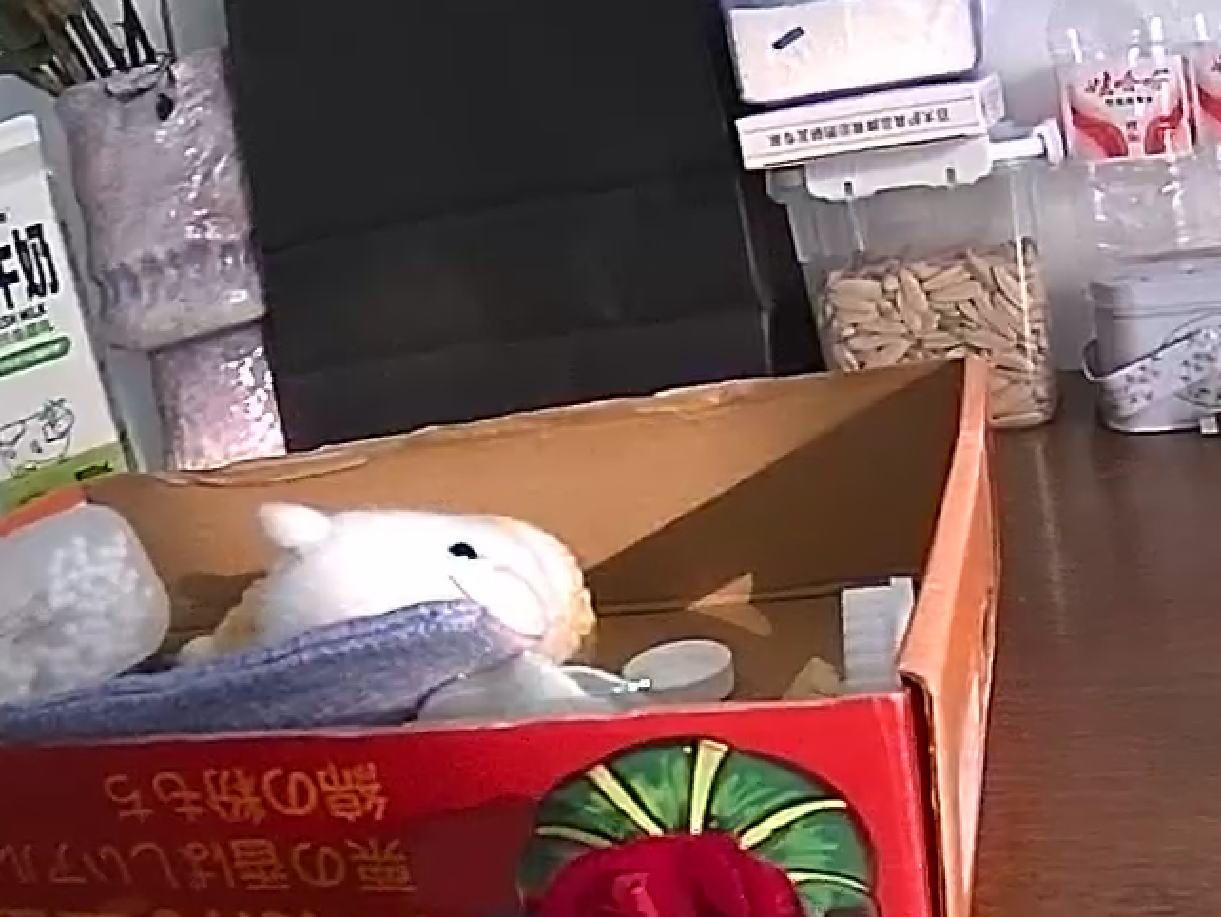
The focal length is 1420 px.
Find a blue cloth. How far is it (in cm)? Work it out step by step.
Position in the image: (276, 691)
Endpoints: (72, 745), (518, 637)
Apparent size = √((518 − 72)² + (745 − 637)²) = 459 px
Real size ≈ 8.4 cm
Depth = focal length × real size / apparent size = 1420 × 8.4 / 459 = 26.0 cm
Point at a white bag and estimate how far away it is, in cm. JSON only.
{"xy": [25, 615], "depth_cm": 31.0}
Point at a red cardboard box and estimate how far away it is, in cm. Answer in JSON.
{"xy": [217, 895], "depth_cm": 24.7}
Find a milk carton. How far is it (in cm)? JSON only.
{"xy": [19, 324], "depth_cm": 67.2}
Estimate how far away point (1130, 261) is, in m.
0.575
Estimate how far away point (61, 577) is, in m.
0.316
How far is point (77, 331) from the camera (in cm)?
68.4
